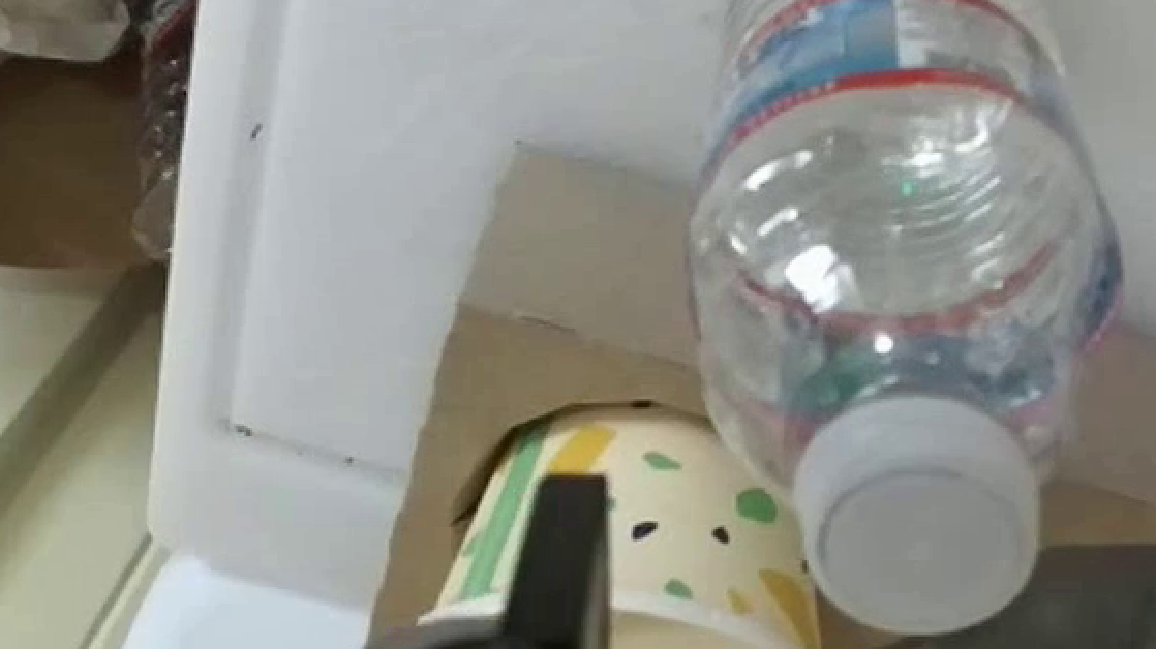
1. Suppose someone at the camera is told the cap at (917, 488) is leftward of the cup at (714, 619). Were they told the truth?
no
2. Measuring horizontal pixel position from the image's left edge, is the cup at (714, 619) farther from that edge than the cap at (917, 488)?
no
3. If the photo were a map with north at the top, would the cup at (714, 619) be south of the cap at (917, 488)?
yes
